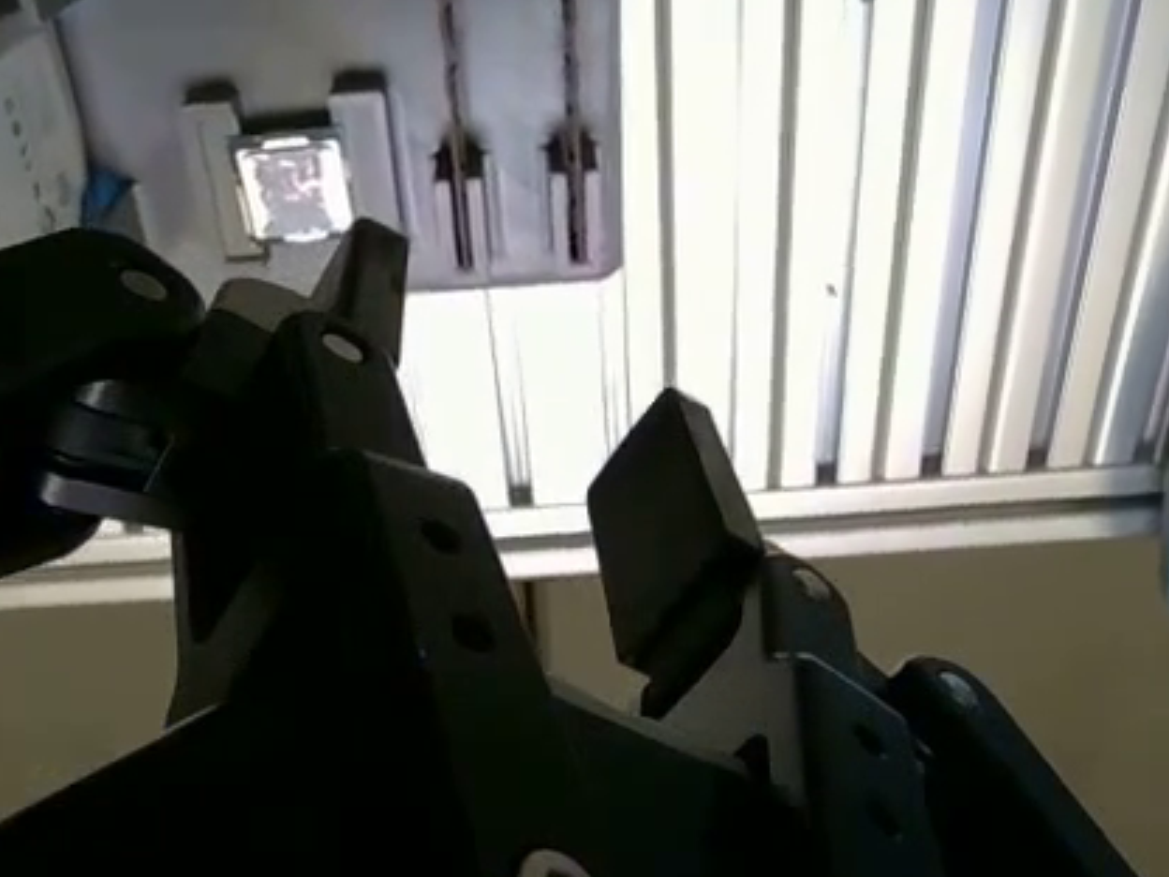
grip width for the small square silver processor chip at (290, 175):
35 millimetres
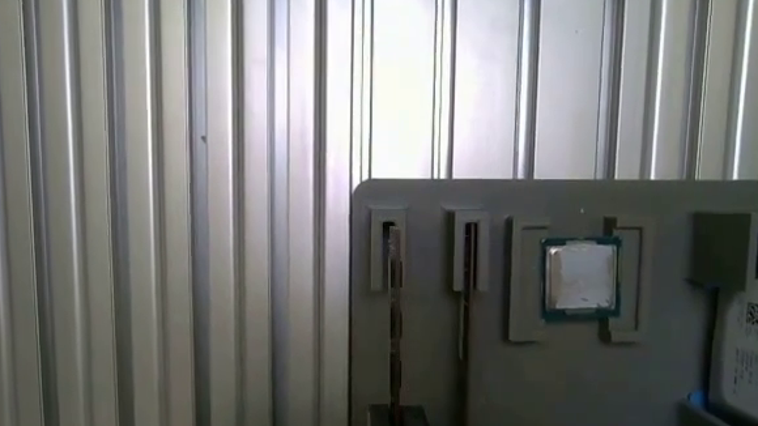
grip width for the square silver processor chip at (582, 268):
31 millimetres
